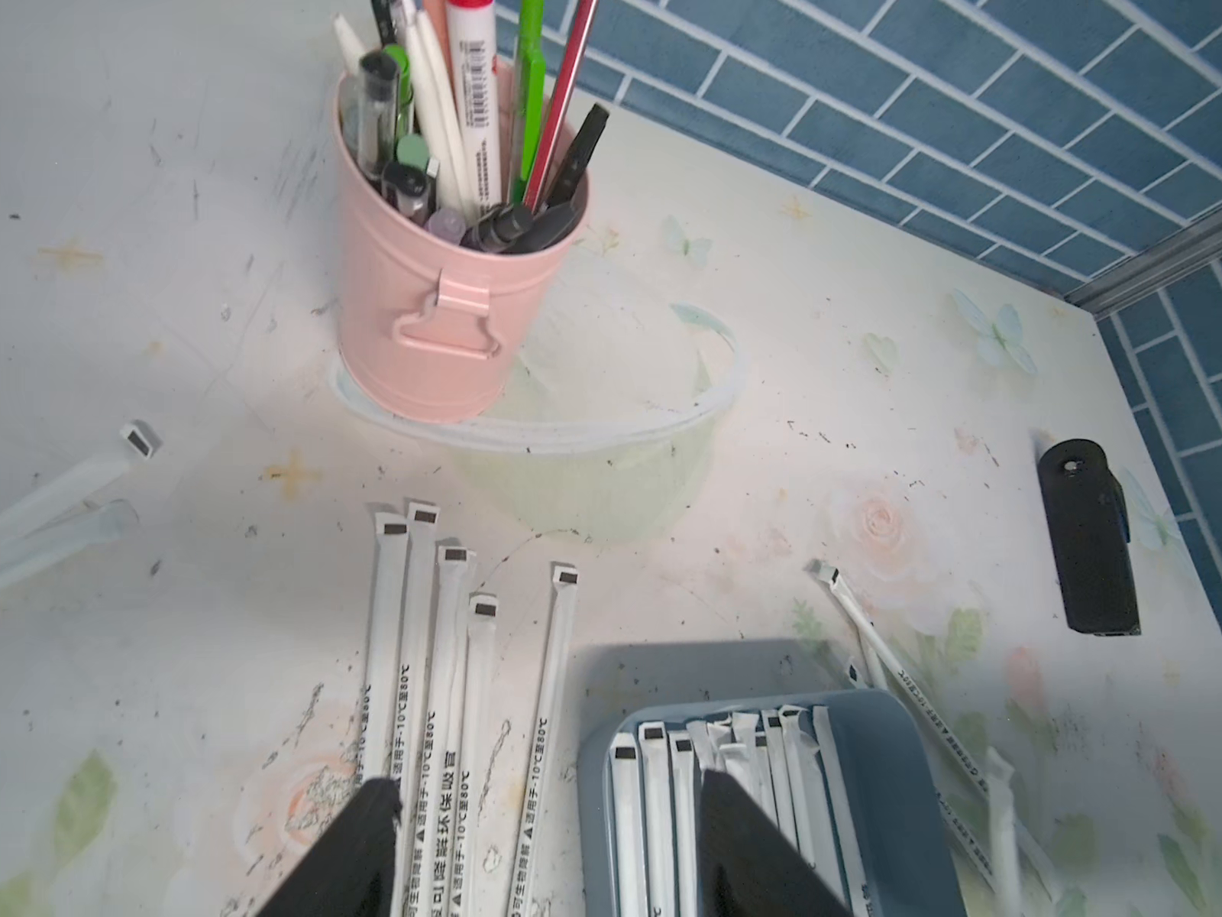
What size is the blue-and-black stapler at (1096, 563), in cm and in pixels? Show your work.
Actual size ≈ 16.0 cm
Edges: (1072, 438), (1110, 636)
Size in the image = √((1110 - 1072)² + (636 - 438)²) = 202 px
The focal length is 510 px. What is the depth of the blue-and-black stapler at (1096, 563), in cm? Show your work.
Depth = focal length · actual size / size in the image = 510 · 16.0 / 202 = 40.4 cm
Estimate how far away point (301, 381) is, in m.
0.254
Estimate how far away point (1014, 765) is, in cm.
35.0
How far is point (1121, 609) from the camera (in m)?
0.397
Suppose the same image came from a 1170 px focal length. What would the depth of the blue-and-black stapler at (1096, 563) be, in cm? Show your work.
Depth = focal length · actual size / size in the image = 1170 · 16.0 / 202 = 92.7 cm
